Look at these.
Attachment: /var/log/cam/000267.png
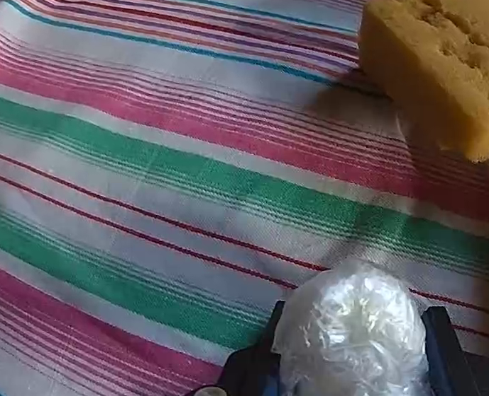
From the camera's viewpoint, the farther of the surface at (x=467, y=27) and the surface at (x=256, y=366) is the surface at (x=467, y=27).
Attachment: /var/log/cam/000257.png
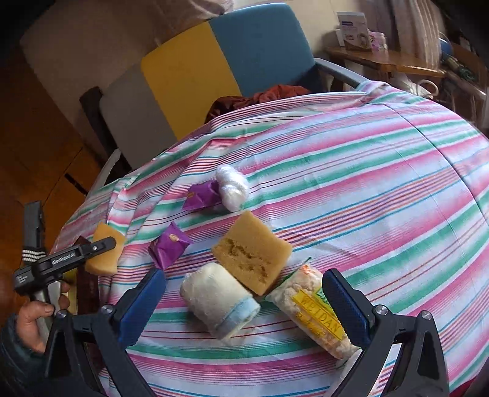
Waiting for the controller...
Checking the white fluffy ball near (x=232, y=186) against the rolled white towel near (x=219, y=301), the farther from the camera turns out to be the white fluffy ball.
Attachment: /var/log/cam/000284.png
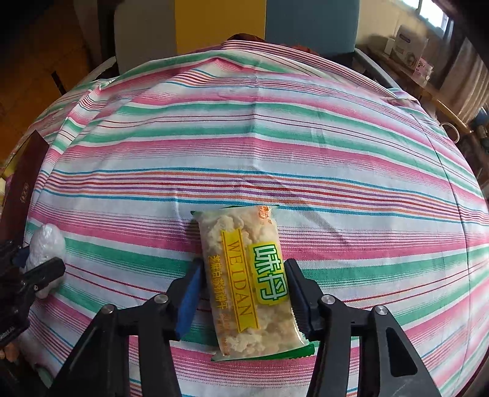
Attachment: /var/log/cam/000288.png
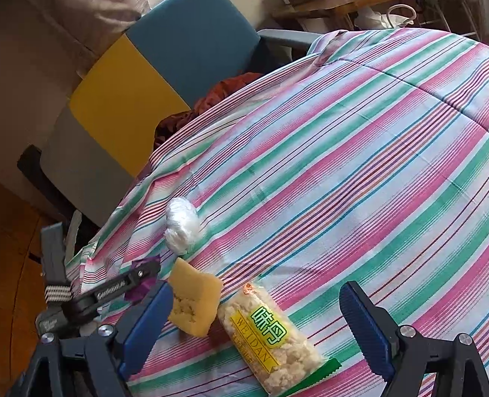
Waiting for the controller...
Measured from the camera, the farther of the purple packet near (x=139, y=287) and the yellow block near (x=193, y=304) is the purple packet.
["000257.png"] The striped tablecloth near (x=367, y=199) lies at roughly 192 mm from the camera.
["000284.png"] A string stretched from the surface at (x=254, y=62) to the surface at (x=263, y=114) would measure 136 mm.
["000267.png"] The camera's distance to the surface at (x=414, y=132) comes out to 150 mm.
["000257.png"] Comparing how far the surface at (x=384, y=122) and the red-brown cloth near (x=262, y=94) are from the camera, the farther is the red-brown cloth near (x=262, y=94).
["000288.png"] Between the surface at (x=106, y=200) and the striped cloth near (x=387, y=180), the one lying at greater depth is the surface at (x=106, y=200).
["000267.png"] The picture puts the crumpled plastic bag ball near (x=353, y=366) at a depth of 86 mm.
